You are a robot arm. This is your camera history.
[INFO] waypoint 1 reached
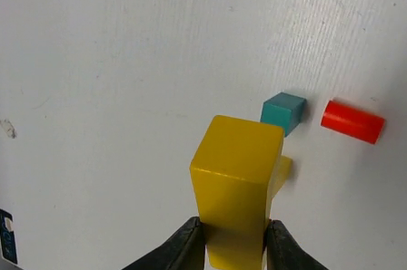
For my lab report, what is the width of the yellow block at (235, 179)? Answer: 26 mm
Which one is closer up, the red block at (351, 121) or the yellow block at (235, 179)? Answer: The yellow block
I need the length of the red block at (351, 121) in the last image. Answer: 51 mm
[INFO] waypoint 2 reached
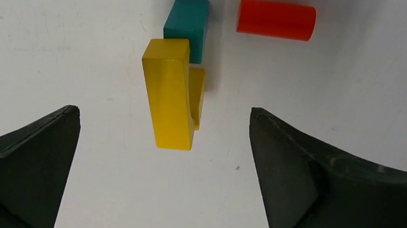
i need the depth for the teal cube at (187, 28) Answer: 192 mm
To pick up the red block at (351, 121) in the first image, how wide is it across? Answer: 25 mm
